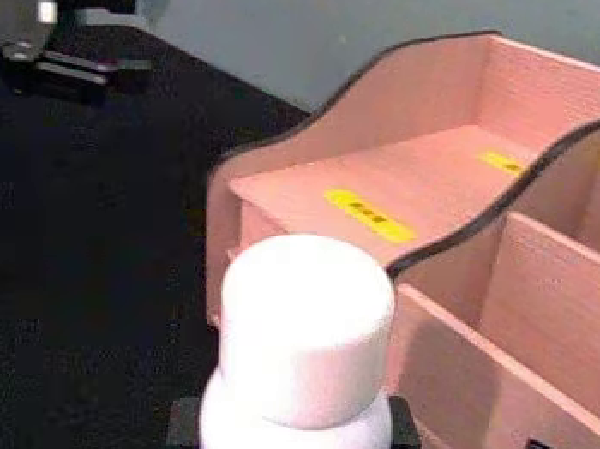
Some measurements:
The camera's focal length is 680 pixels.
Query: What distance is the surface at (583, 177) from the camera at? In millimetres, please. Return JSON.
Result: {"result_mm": 293}
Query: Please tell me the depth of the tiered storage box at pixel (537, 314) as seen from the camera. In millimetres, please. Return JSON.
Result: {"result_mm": 269}
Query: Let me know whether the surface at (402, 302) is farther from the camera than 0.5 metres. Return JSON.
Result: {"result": false}
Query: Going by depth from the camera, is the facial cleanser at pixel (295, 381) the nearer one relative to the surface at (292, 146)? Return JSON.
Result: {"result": true}
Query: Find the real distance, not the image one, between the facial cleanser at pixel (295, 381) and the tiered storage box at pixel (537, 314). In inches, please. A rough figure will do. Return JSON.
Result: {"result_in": 7}
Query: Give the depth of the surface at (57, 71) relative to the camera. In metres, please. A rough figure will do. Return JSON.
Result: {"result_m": 0.35}
